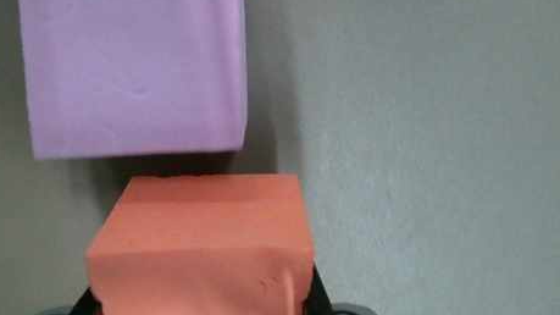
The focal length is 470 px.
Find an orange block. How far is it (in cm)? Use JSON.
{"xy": [199, 260], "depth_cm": 12.2}
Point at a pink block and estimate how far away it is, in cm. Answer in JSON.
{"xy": [134, 33], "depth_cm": 13.8}
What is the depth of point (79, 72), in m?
0.139
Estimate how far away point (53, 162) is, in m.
0.200
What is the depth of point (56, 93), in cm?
13.9
